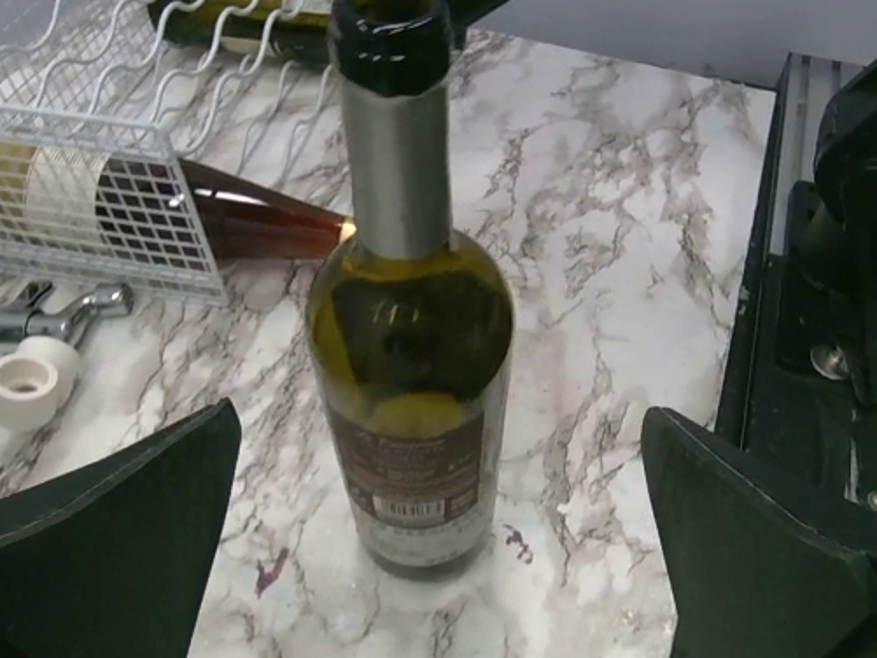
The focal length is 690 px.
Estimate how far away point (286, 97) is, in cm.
63.9
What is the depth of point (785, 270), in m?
0.50
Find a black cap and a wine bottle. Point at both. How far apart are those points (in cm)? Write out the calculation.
Black cap: pixel (391, 27), depth ≈ 14.9 cm
Wine bottle: pixel (412, 312), depth ≈ 20.9 cm
Offset across the image ≈ 6.0 cm
Depth offset = 20.9 − 14.9 = 6.0 cm
Total distance = √(offset across the image² + depth offset²) = √(6.0² + 6.0²) = 8.5 cm
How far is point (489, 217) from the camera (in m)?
0.54
